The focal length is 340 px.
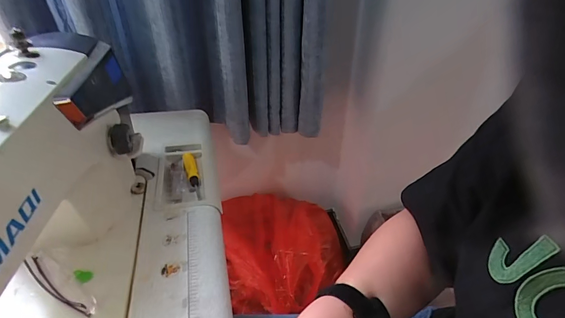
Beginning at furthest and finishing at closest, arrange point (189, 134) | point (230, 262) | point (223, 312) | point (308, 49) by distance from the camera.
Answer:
point (230, 262)
point (308, 49)
point (189, 134)
point (223, 312)

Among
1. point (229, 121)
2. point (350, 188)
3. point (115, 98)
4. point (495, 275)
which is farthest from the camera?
point (350, 188)

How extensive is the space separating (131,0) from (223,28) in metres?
0.22

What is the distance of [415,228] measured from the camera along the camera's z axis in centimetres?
35.6

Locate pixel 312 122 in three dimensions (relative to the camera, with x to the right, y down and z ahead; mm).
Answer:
(84, -104, 947)

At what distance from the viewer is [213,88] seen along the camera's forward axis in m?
0.94

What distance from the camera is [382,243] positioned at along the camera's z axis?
36.9 centimetres

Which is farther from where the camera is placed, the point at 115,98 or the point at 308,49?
the point at 308,49

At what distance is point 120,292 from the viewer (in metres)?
0.40

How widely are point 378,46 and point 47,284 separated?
3.117 feet

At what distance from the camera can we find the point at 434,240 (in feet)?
1.11

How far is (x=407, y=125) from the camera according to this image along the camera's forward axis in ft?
3.40

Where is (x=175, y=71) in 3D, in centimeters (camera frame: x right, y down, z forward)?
(-27.2, -22.2, 85.4)

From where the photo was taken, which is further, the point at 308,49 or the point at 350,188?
the point at 350,188

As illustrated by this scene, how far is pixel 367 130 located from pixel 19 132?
1052mm

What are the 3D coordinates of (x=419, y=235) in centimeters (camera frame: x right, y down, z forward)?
(14.4, 8.0, 35.4)

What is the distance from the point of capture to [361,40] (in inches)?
38.40

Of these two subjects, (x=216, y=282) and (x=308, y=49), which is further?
(x=308, y=49)

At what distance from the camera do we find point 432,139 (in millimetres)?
1064

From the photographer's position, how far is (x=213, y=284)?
41.7 centimetres

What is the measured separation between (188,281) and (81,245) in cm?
15.9

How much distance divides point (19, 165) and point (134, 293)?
0.20 m

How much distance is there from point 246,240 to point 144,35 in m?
0.66
